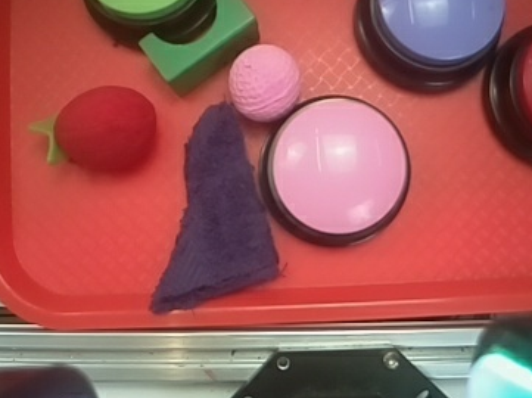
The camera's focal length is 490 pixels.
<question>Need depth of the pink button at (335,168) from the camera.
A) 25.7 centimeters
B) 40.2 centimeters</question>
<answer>A) 25.7 centimeters</answer>
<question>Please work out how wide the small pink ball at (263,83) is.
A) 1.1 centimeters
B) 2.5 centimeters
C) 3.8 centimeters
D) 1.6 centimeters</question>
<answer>C) 3.8 centimeters</answer>
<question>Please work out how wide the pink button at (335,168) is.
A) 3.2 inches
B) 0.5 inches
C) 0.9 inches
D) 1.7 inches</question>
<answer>A) 3.2 inches</answer>
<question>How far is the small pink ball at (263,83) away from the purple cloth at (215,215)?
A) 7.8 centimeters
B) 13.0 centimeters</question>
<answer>A) 7.8 centimeters</answer>
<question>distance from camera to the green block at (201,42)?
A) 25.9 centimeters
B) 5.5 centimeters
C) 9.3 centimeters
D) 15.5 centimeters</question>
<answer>A) 25.9 centimeters</answer>
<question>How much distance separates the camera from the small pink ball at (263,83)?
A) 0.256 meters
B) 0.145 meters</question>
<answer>A) 0.256 meters</answer>
